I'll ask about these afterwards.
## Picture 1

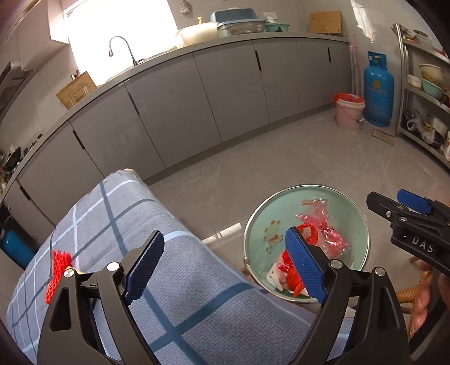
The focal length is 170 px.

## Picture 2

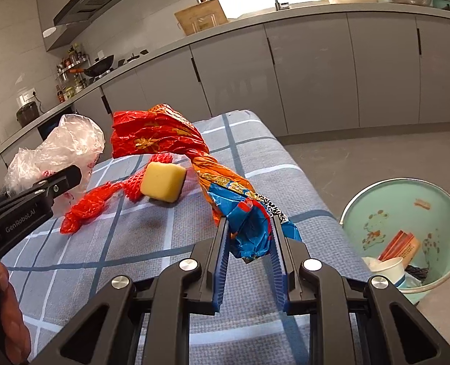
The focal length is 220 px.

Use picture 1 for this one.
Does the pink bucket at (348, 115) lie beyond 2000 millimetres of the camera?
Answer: No.
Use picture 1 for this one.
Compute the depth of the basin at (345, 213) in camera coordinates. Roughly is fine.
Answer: The depth is 266 millimetres.
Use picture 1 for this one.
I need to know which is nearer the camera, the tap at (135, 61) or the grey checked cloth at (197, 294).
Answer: The grey checked cloth is nearer the lens.
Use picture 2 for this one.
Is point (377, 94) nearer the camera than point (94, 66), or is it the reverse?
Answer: Point (377, 94) is closest.
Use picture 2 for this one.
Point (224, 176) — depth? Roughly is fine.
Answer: It's about 140 millimetres away.
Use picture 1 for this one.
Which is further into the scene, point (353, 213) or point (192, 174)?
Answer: Point (192, 174) is deeper.
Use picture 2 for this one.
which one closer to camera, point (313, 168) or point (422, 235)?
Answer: Looks like point (422, 235).
